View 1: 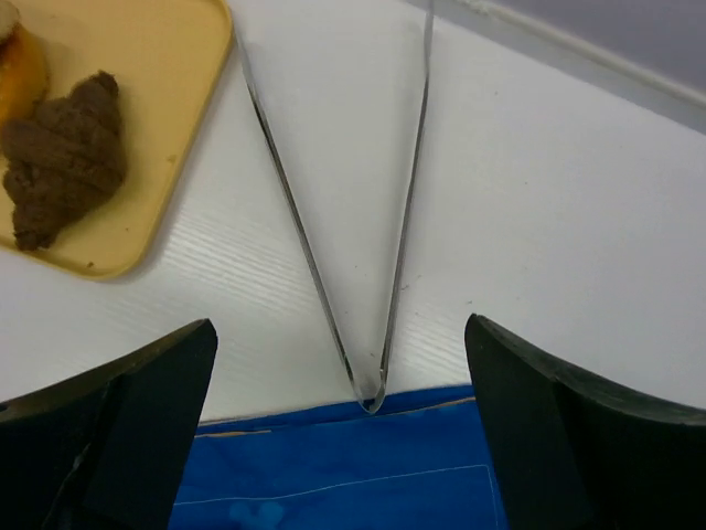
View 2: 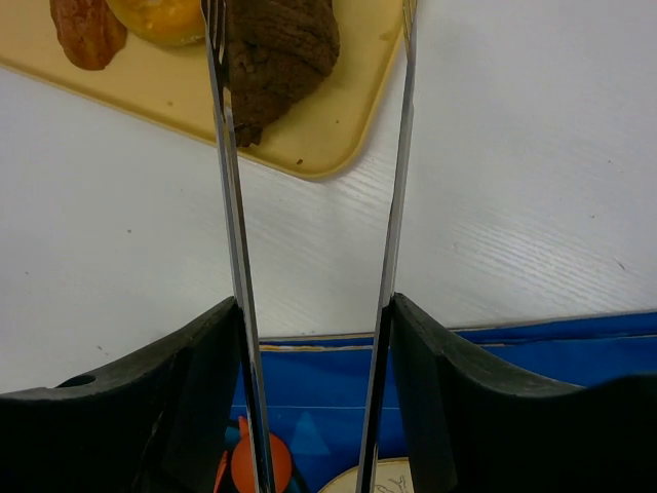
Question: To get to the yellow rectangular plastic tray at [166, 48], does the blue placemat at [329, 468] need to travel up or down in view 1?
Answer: up

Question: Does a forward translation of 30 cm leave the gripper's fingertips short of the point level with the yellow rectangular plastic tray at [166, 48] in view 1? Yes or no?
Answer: no

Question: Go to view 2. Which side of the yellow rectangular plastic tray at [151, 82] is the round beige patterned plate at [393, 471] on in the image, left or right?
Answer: right

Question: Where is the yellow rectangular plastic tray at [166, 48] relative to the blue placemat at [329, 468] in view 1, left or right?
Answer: left

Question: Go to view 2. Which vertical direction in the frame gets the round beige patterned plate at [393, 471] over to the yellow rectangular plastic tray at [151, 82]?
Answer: up

